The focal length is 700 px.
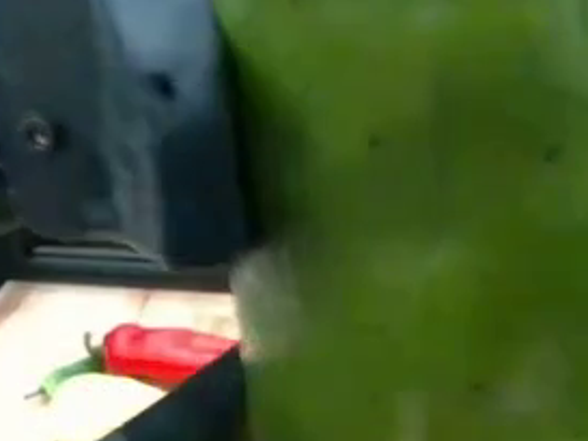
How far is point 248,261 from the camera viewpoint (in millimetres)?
69

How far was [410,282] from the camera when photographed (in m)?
0.06

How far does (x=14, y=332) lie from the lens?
511 millimetres

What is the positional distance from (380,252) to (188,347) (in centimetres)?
39.5

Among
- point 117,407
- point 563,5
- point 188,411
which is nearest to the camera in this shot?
point 563,5

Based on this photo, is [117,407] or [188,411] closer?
[188,411]

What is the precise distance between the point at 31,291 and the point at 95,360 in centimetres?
12.9

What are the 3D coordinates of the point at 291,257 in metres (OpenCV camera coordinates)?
(0.000, 0.003, 0.064)

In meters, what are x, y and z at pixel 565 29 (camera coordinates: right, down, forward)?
(0.020, -0.014, 0.050)

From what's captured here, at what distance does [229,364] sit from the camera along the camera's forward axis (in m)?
0.10

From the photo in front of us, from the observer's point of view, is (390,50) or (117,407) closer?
(390,50)

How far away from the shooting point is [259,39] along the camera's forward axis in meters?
0.06

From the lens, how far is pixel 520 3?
0.163ft

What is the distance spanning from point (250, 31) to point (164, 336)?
41.0cm

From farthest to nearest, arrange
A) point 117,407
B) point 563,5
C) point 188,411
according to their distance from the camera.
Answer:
1. point 117,407
2. point 188,411
3. point 563,5

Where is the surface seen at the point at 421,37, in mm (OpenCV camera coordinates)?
(9, -13, 52)

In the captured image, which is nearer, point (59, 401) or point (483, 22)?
point (483, 22)

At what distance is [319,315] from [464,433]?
18 mm

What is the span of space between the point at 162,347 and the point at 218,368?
1.180 feet

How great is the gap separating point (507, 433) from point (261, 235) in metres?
0.03

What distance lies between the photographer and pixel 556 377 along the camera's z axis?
0.06 m

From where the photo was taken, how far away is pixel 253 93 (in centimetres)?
6.0

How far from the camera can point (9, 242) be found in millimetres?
562
